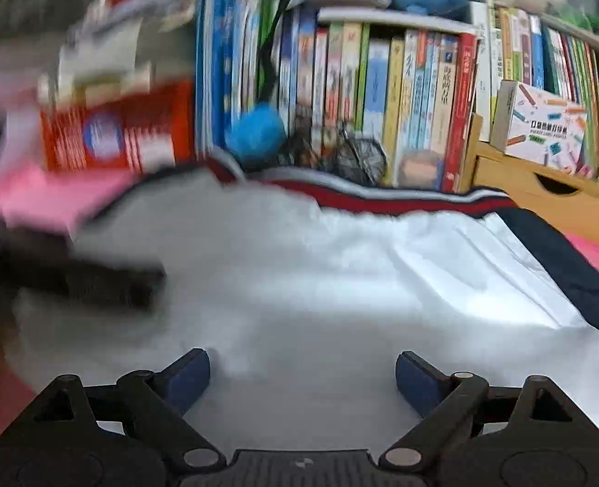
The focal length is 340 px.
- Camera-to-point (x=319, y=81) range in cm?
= 41.7
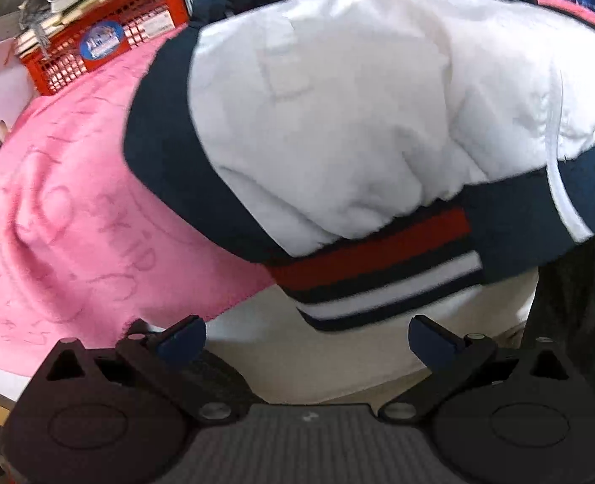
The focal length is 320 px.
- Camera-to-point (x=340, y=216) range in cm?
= 11.7
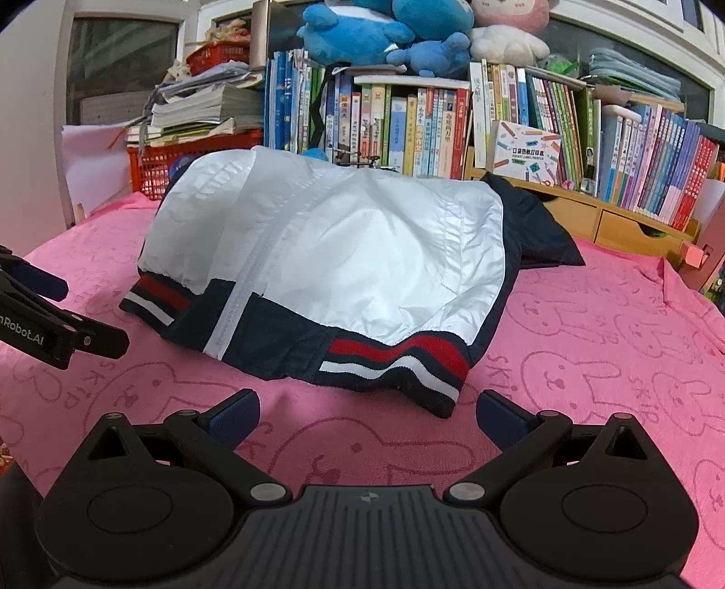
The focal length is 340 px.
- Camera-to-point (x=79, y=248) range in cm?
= 38.9
